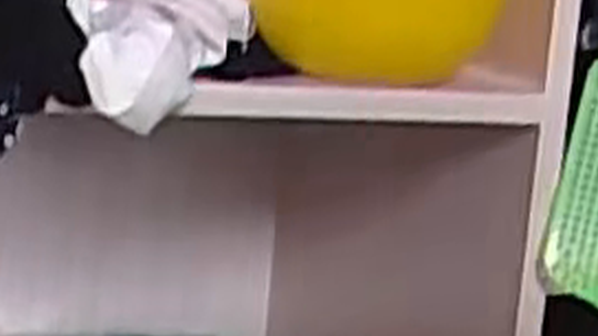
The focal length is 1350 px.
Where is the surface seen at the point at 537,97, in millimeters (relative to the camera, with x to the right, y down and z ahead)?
(170, -50, 972)

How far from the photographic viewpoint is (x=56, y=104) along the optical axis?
0.802 metres

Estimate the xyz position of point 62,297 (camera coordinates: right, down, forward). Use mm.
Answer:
(-250, 137, 1423)

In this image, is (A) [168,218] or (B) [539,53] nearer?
(B) [539,53]

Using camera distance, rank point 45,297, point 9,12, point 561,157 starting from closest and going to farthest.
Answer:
1. point 9,12
2. point 561,157
3. point 45,297

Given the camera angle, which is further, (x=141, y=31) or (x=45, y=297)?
(x=45, y=297)

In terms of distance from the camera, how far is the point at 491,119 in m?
0.970

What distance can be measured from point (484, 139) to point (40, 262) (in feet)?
1.819

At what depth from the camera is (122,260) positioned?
139.6 cm

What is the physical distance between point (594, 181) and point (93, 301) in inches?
26.48

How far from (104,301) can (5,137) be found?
0.701 metres

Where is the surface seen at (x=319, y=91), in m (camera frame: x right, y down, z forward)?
(0.014, -0.053, 0.923)

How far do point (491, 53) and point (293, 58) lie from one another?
0.444 feet

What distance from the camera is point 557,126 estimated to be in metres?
0.906

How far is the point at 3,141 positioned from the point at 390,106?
0.278 meters

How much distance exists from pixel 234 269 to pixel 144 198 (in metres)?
0.133

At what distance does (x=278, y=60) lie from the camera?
3.051 ft

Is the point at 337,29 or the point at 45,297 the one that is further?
the point at 45,297

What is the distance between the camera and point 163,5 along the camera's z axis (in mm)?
894

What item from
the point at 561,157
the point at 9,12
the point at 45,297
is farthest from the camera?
the point at 45,297

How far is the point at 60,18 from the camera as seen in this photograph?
835mm

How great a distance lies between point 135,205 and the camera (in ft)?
4.325

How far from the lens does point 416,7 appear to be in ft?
3.053
